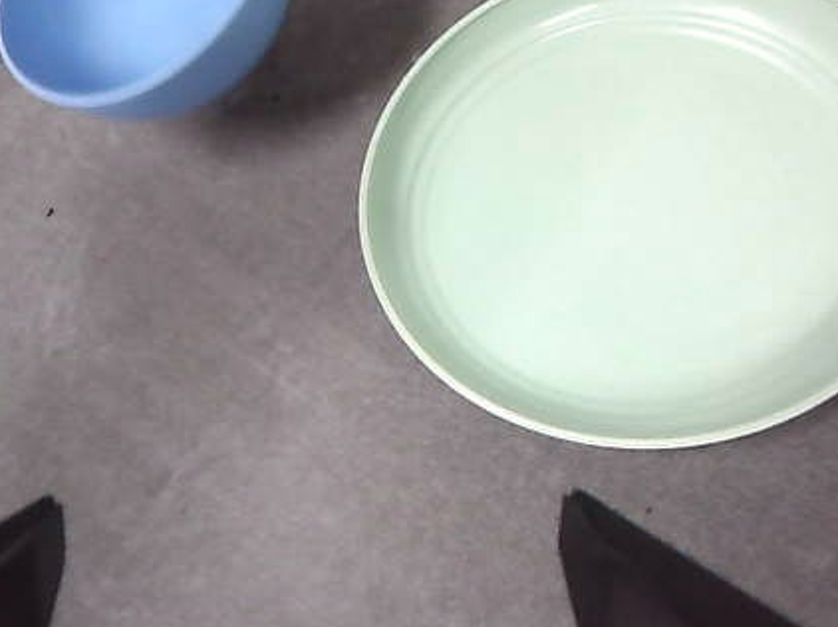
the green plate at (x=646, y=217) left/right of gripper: Right
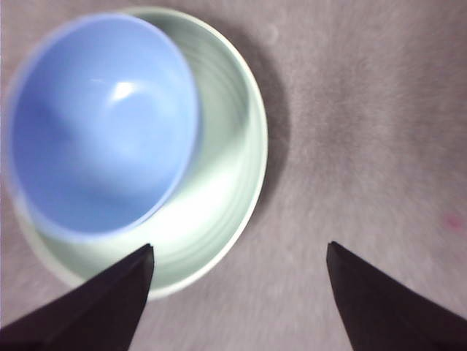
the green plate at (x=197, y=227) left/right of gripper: Left
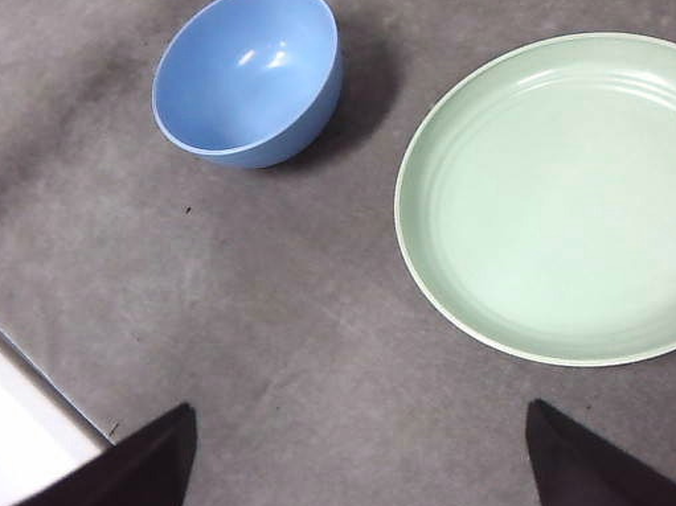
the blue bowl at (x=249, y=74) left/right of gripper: Left
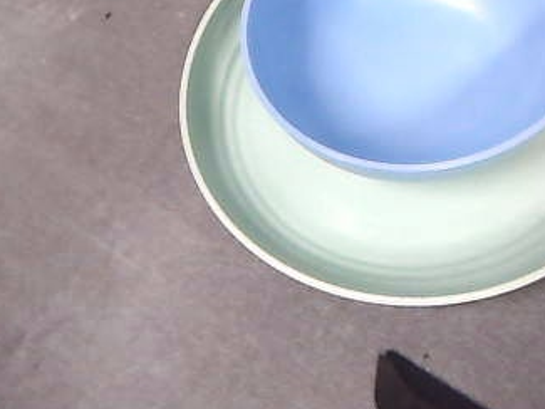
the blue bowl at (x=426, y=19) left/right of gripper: Right
